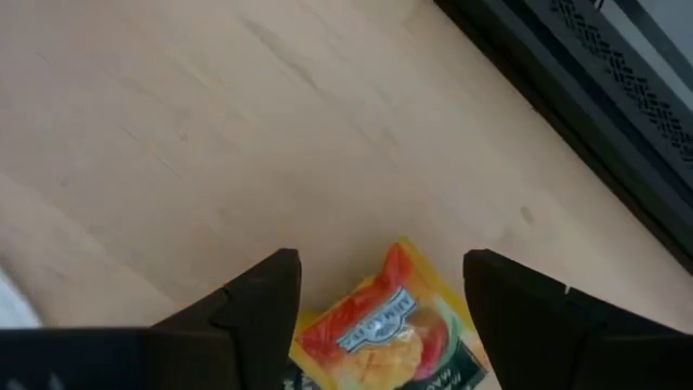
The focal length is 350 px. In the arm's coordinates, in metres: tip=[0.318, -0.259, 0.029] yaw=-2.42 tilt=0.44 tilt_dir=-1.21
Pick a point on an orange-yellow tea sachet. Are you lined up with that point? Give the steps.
Orange-yellow tea sachet: at (386, 324)
Spot straight below the gripper: (363, 248)
Offset right in the picture ≈ 0.006 m
Offset up in the picture ≈ -0.027 m
Picture right, in the arm's axes = (cos(yaw), sin(yaw)) = (cos(-2.42), sin(-2.42)) = (-0.751, -0.661)
Picture up, in the arm's axes = (-sin(yaw), cos(yaw)) = (0.661, -0.751)
Move = offset right × picture right + offset up × picture up = 0.006 × (-0.751, -0.661) + (-0.027) × (0.661, -0.751) = (-0.022, 0.016) m
New position = tip + move = (0.318, -0.259) + (-0.022, 0.016) = (0.296, -0.243) m
Distance to move = √((-0.022)² + 0.016²) = 0.027 m
Lined up (within 0.02 m)? 0.027 ≥ 0.02, so no
